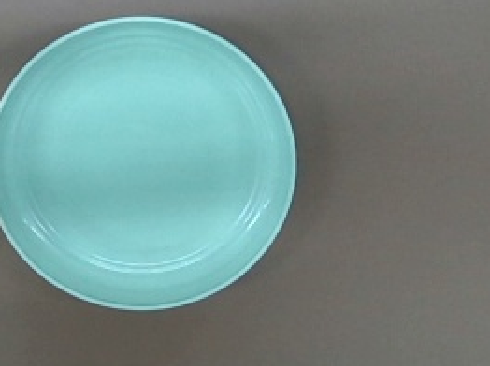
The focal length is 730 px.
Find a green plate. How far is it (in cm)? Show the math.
Position in the image: (141, 157)
Edge pixels: (141, 17), (141, 309)
Size in the image = 309 - 17 = 292 px
True size ~ 19.4 cm
Distance = focal length * true size / size in the image = 730 * 19.4 / 292 = 48.5 cm
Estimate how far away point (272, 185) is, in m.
0.477
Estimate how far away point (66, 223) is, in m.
0.490
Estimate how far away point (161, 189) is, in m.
0.487
